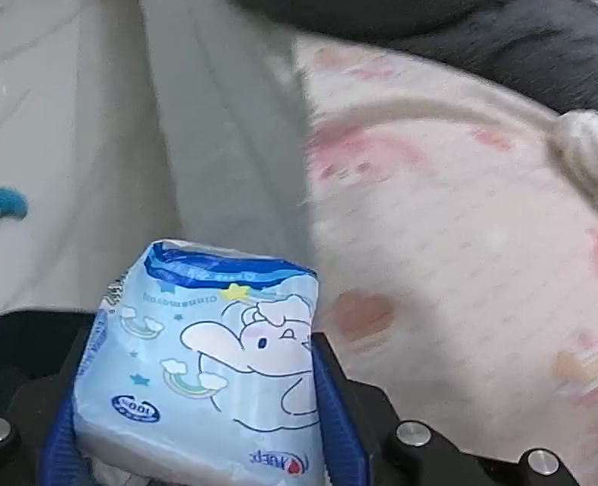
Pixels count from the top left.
[request] If I'm looking through this camera, how far away is the surface at (52, 8)? (Unit: millimeters) No need to be exact.
[reply] 1075 millimetres
[request] What's the camera's distance to the surface at (208, 384)? (Unit: millimeters) No need to be exact.
[reply] 102 millimetres
[request] Out of the surface at (312, 252) and the surface at (443, 284), which is closer in?
[reply] The surface at (443, 284)
[request] distance from camera to the surface at (260, 149)? (Unit: millimeters) No need to be exact.
[reply] 307 millimetres
[request] How far into the scene is the surface at (229, 473), counting from the camera? (Unit: millimeters) No need to be exact.
[reply] 84 millimetres
[request] Need depth of the surface at (550, 370) from the camera. (Unit: millimeters) No need to be exact.
[reply] 173 millimetres
[request] Distance between the surface at (550, 370) and the surface at (52, 8) please
(Unit: millimeters) No need to be exact.
[reply] 1398 millimetres
